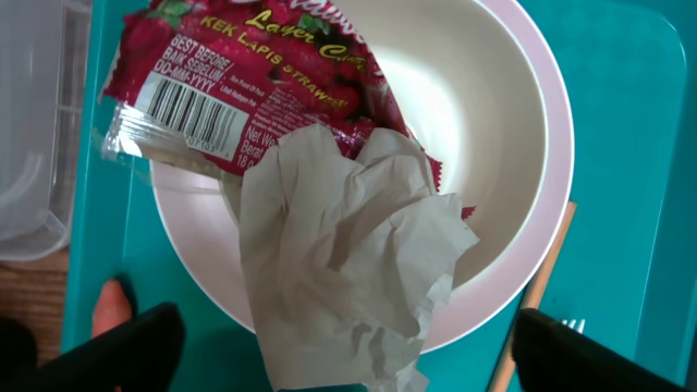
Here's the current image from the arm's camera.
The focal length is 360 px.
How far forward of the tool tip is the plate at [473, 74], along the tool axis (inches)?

3.7 in.

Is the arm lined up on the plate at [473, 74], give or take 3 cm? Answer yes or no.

No.

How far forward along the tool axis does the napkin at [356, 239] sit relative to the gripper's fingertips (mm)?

12 mm.

